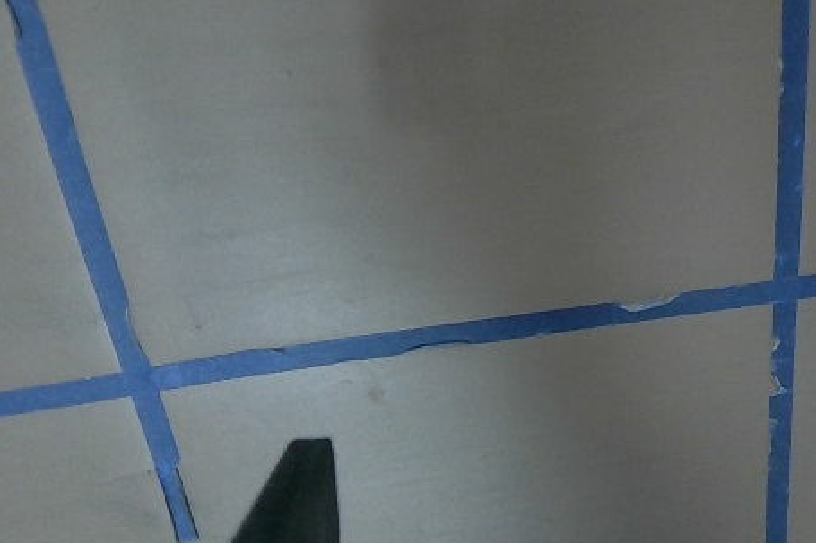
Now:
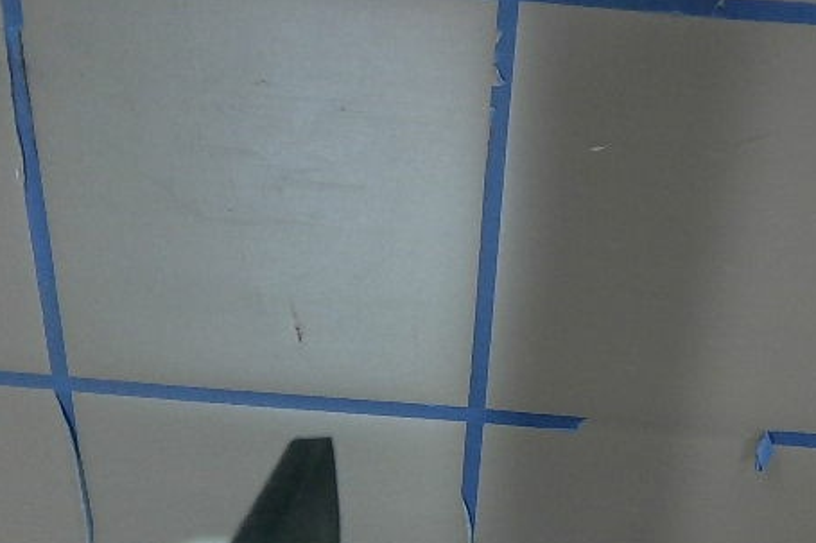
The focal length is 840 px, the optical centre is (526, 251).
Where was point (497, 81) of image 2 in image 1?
[776, 389]
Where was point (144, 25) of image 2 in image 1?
[338, 426]
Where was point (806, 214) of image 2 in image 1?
out of view
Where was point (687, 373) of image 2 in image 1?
out of view
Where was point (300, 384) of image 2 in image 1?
out of view
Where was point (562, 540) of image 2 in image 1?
out of view
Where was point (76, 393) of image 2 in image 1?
out of view
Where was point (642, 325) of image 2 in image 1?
out of view
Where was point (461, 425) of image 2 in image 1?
out of view
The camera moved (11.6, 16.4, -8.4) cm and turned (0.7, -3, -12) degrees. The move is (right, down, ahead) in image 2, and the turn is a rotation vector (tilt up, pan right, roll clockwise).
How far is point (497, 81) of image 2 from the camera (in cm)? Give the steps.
Match in image 1: (776, 389)
Lens distortion: small
With the camera's turn undone = (776, 389) rotated by (-0.7, 3, 12) degrees = (789, 456)
Shift in y = 456 - 81 = 375 px
Pixels from centre = 456 - 251 = 205 px
Depth = (focal length · move down - pixels from centre · move ahead) / shift = (840 · 16.4 - 205 · (-8.4)) / 375 = (13776 - (-1722)) / 375 = 15498 / 375 = 41.3 cm
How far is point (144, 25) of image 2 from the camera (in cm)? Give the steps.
Match in image 1: (338, 426)
Lens distortion: small
With the camera's turn undone = (338, 426) rotated by (-0.7, 3, 12) degrees = (350, 397)
Shift in y = 397 - 25 = 372 px
Pixels from centre = 397 - 251 = 146 px
Depth = (focal length · move down - pixels from centre · move ahead) / shift = (840 · 16.4 - 146 · (-8.4)) / 372 = (13776 - (-1226.4)) / 372 = 15002.4 / 372 = 40.3 cm
